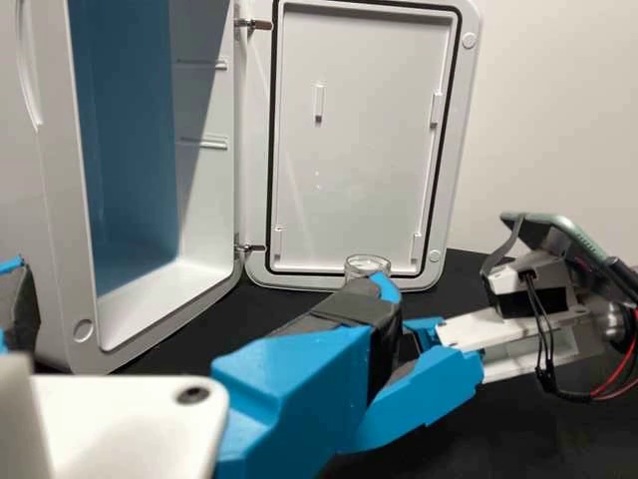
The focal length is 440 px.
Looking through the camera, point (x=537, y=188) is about 27.5 in away.
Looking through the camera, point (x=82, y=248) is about 13.5 in away.
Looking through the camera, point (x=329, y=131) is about 20.9 in away.
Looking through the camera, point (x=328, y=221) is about 22.3 in away.
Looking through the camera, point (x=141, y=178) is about 22.6 in away.
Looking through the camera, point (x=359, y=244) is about 22.8 in away.
